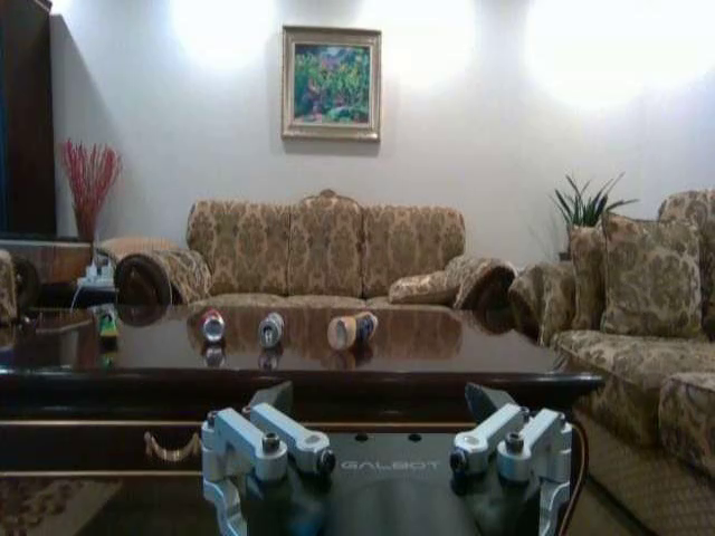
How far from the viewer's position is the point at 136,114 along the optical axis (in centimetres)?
288.1

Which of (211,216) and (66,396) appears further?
(211,216)

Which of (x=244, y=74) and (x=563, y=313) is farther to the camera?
(x=244, y=74)

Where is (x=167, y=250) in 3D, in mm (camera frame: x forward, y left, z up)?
(2313, 1243, 107)

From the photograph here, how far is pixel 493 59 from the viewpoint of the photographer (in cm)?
298.2

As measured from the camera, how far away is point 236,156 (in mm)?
2936

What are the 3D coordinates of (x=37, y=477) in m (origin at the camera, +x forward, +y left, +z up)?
(0.859, 0.771, -0.366)

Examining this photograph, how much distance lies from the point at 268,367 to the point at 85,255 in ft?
7.13

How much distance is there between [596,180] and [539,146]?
0.54 meters

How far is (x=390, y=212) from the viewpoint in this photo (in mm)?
2719

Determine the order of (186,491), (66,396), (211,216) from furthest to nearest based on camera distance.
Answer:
(211,216) → (186,491) → (66,396)

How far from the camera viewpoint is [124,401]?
0.86 metres

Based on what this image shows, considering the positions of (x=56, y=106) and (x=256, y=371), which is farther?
(x=56, y=106)

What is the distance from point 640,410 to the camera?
1.18 meters

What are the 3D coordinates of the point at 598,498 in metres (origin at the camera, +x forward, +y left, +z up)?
(1.415, -0.934, -0.667)

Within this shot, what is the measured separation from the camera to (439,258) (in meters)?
2.66

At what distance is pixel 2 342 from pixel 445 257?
233.3 cm

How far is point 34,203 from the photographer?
2688 millimetres

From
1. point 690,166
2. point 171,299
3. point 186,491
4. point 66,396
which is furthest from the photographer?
point 690,166

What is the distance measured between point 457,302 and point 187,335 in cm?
147.9

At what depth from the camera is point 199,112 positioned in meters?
2.91

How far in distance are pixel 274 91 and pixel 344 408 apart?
2544 millimetres

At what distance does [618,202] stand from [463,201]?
1.32 m
